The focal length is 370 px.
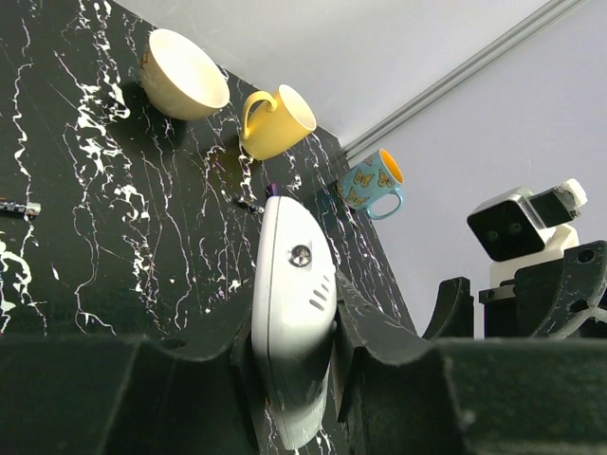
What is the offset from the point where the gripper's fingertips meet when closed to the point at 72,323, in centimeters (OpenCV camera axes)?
(-17.5, 5.1, 12.9)

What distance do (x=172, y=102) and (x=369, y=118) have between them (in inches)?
23.01

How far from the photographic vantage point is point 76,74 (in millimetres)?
394

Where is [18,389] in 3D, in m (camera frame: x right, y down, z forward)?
(-0.024, 0.013, 0.031)

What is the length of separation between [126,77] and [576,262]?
1.613ft

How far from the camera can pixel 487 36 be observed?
0.778 m

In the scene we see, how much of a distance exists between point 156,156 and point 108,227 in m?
0.121

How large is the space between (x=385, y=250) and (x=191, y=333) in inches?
31.00

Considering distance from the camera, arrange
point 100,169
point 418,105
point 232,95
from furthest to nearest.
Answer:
point 418,105 > point 232,95 > point 100,169

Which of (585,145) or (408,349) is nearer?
(408,349)

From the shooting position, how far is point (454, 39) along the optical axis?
29.75 inches

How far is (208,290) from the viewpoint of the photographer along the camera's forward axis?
1.291 feet

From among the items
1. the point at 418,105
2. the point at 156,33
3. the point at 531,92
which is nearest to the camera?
the point at 156,33

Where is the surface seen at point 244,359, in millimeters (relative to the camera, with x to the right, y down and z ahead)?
(-13, 27, 76)

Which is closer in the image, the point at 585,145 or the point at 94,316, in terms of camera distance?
the point at 94,316

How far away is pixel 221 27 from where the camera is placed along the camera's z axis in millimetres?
587

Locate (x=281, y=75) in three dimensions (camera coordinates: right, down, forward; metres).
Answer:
(-0.046, -0.300, 0.710)

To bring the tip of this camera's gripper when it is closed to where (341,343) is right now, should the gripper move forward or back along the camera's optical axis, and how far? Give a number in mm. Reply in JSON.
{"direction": "back", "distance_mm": 53}

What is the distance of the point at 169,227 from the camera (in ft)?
1.291

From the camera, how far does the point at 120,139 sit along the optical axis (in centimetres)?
39.9

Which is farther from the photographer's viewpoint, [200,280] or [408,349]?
[200,280]

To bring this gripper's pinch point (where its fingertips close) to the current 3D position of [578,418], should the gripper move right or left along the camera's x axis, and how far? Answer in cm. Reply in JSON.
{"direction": "right", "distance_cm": 2.4}

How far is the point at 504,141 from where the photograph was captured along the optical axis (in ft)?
2.506

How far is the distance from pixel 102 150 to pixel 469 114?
74.4 centimetres

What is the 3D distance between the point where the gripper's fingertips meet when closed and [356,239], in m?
0.598

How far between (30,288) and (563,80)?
90.2cm

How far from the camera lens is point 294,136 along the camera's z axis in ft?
1.808
